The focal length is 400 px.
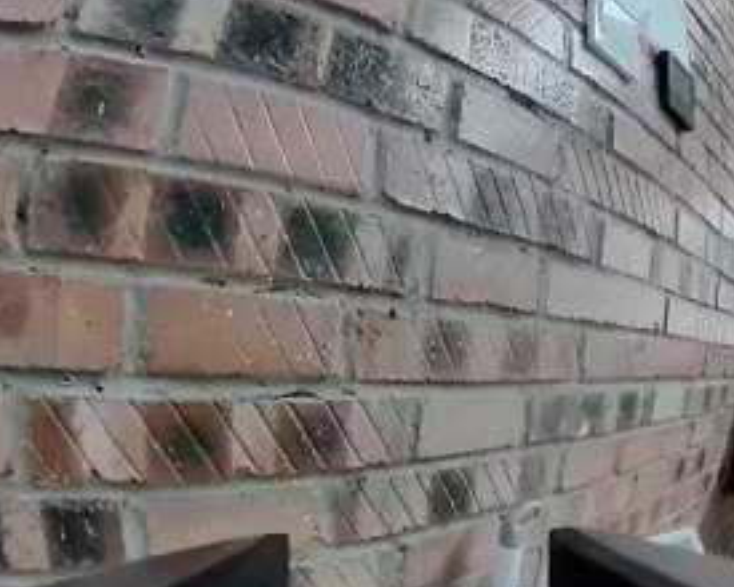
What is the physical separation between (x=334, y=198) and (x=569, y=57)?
0.935 feet

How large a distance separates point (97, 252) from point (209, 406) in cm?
10.2

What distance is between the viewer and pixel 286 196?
0.23 metres

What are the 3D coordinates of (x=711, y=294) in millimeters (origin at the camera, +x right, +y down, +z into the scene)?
(536, -9, 503)

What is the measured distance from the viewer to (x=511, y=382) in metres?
0.32

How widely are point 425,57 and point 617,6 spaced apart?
0.31 metres

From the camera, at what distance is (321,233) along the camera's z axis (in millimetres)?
244

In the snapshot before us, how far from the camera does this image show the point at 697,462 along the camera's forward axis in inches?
21.04

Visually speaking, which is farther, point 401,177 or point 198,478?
point 401,177

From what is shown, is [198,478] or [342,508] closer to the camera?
[198,478]

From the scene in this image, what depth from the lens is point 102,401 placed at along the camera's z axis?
0.638 feet

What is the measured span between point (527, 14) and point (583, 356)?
326 mm

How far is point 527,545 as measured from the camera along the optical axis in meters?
0.34

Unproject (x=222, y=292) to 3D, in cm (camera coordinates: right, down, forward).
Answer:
(-8.0, -0.1, 22.1)

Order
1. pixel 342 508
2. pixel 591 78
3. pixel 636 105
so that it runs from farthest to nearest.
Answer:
pixel 636 105
pixel 591 78
pixel 342 508

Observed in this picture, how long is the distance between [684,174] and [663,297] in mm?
181

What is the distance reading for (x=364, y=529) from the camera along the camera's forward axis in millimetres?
261

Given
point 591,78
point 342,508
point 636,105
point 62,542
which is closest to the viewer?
point 62,542

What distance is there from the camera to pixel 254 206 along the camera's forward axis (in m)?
0.23

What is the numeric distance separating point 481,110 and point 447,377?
0.20 m

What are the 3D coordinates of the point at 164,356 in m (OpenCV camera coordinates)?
(-0.110, 0.032, 0.208)

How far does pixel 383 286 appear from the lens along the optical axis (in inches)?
10.30

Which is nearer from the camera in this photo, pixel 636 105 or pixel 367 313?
pixel 367 313
